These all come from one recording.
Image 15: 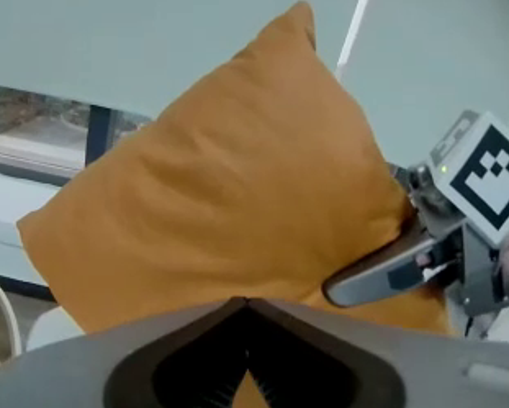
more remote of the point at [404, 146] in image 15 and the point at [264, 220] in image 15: point at [404, 146] in image 15
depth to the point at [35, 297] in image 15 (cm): 78.4
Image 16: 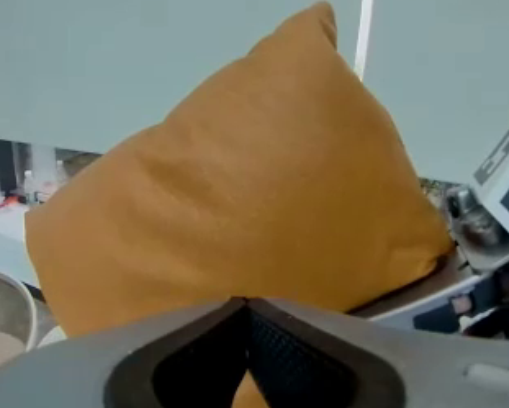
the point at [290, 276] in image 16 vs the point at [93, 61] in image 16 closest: point at [290, 276] in image 16
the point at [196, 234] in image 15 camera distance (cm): 17.1
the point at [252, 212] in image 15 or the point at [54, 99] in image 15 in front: point at [252, 212] in image 15
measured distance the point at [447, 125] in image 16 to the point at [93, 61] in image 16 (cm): 146.1
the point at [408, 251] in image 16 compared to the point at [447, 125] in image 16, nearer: point at [408, 251] in image 16
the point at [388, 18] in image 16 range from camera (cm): 70.4
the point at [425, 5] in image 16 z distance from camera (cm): 66.7
